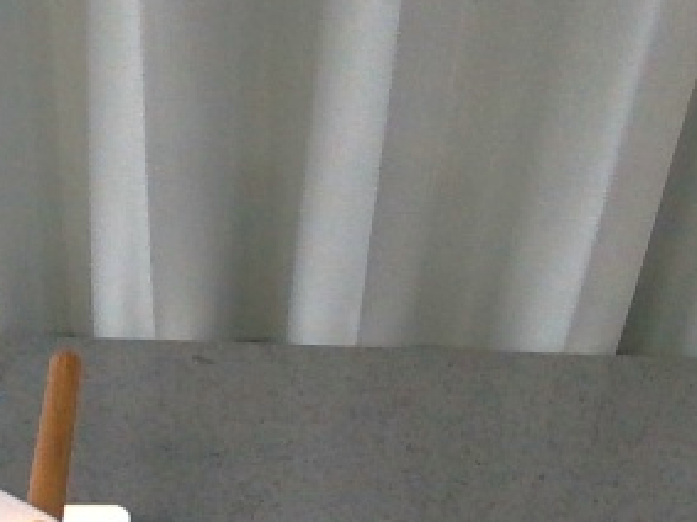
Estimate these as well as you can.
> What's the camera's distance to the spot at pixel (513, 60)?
The distance between the camera and the spot at pixel (513, 60) comes out to 65.5 centimeters.
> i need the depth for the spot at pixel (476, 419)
The spot at pixel (476, 419) has a depth from the camera of 64.8 centimeters.
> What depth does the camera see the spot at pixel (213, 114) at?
The spot at pixel (213, 114) is at a depth of 62.7 centimeters.
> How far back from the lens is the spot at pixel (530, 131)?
In camera coordinates, the spot at pixel (530, 131) has a depth of 67.9 centimeters.
